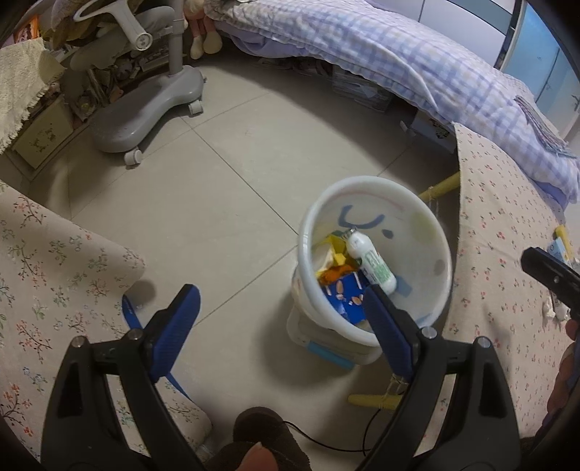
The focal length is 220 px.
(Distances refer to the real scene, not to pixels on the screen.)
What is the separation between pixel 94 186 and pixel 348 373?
3.273 feet

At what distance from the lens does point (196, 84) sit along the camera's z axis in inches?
29.18

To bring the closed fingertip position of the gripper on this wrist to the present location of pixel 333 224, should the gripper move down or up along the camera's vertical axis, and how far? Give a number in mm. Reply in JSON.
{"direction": "up", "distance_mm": 40}

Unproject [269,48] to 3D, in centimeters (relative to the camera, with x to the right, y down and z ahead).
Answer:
(-5.2, -78.7, 74.0)

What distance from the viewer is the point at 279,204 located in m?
0.586

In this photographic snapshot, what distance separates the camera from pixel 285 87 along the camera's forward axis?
0.866 meters

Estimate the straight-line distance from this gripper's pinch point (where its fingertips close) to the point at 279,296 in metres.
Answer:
0.370

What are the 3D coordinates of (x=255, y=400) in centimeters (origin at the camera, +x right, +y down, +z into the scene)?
(-5.7, 37.0, 37.5)

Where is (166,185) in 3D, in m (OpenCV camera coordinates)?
(-0.349, -0.131, 0.607)

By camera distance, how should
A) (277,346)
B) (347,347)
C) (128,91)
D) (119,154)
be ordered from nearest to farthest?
(347,347)
(277,346)
(119,154)
(128,91)

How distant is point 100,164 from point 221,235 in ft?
2.146

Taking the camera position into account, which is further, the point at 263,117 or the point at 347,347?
the point at 263,117

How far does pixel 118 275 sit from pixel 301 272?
1.141 feet

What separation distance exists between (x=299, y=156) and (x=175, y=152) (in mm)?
419

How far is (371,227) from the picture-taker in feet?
1.049

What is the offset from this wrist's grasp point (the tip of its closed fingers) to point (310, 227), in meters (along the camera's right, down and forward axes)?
(0.027, -0.036, 0.076)

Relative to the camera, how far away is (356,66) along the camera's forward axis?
533 mm

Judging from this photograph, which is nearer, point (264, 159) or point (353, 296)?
point (353, 296)

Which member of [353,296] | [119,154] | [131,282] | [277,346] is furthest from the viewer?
[119,154]

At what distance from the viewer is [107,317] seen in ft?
0.997

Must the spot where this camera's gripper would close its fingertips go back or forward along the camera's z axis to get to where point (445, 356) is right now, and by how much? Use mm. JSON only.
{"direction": "back", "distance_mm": 77}

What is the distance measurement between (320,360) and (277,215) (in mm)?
366

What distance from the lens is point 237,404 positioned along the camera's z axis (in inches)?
14.45

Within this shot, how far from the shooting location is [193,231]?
1.787 ft

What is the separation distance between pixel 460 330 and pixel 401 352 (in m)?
0.191

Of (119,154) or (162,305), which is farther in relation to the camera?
(119,154)

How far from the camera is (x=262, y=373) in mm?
404
